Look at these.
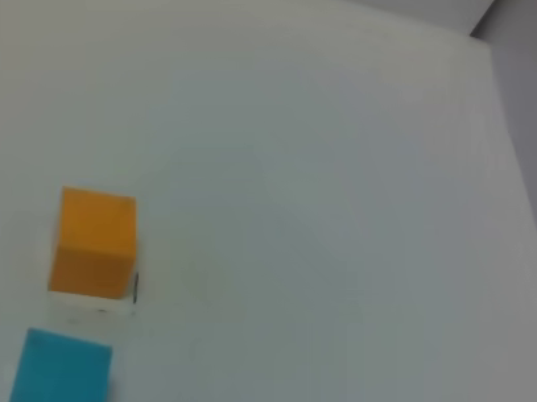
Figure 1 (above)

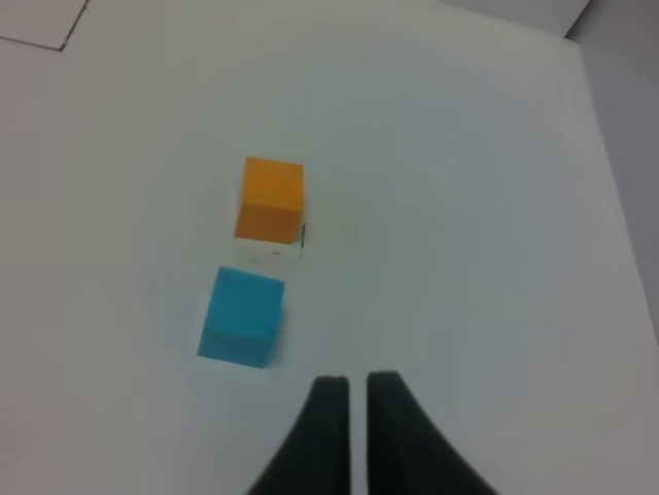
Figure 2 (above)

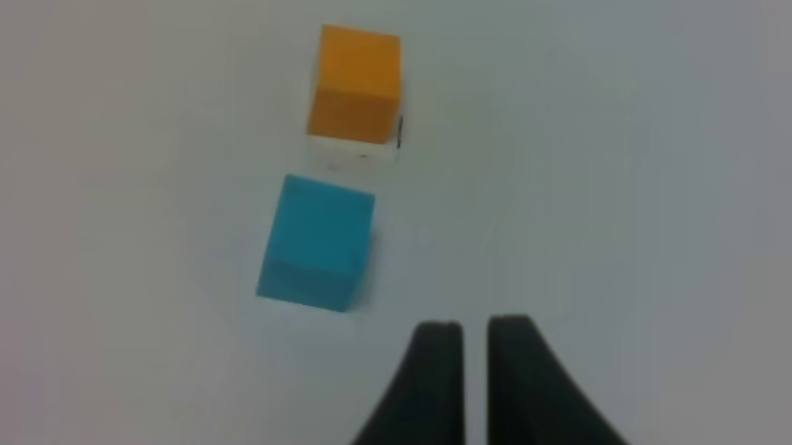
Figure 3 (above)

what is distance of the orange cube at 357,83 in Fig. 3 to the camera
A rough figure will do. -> Around 407 mm.
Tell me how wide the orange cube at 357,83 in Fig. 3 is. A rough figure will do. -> About 42 mm.
